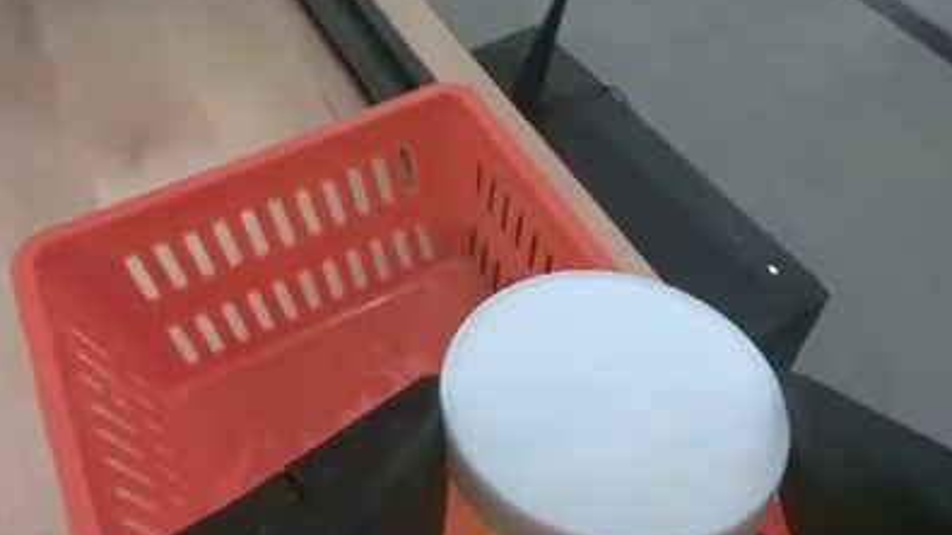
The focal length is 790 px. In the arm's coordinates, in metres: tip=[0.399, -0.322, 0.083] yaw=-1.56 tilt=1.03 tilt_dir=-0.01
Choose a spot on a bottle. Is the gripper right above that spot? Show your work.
Bottle: pixel (606, 463)
Going straight down, the gripper lands at: (613, 403)
Gap right in the image ≈ -0.002 m
Gap up in the image ≈ -0.014 m
Image right, in the arm's axes = (cos(yaw), sin(yaw)) = (cos(-1.56), sin(-1.56)) = (0.011, -1.000)
Image up, in the arm's axes = (-sin(yaw), cos(yaw)) = (1.000, 0.011)
Move = gap right · image right + gap up · image up = -0.002 · (0.011, -1.000) + (-0.014) · (1.000, 0.011) = (-0.014, 0.002) m
Goal = tip + move = (0.399, -0.322) + (-0.014, 0.002) = (0.385, -0.320) m
Length of the move = √((-0.014)² + 0.002²) = 0.014 m
Lined up (within 0.02 m)? 0.014 < 0.02, so yes
